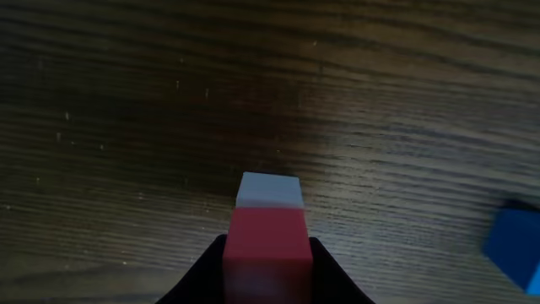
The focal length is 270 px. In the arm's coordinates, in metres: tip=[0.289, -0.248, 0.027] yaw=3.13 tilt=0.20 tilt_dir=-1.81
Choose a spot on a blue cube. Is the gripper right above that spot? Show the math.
Blue cube: at (512, 244)
Where the gripper would land: (264, 253)
Error right in the picture ≈ 0.110 m
Error up in the picture ≈ -0.013 m (measured in the arm's xy plane; from this camera angle, the point appears above the landing spot)
Picture right, in the arm's axes = (cos(yaw), sin(yaw)) = (cos(3.13), sin(3.13)) = (-1.000, 0.012)
Picture up, in the arm's axes = (-sin(yaw), cos(yaw)) = (-0.012, -1.000)
Move = error right * picture right + error up * picture up = 0.110 * (-1.000, 0.012) + (-0.013) * (-0.012, -1.000) = (-0.110, 0.014) m
Target = tip + move = (0.289, -0.248) + (-0.110, 0.014) = (0.179, -0.234) m
Length of the move = sqrt((-0.110)^2 + 0.014^2) = 0.111 m
Lined up (within 0.02 m)? 0.111 >= 0.02, so no
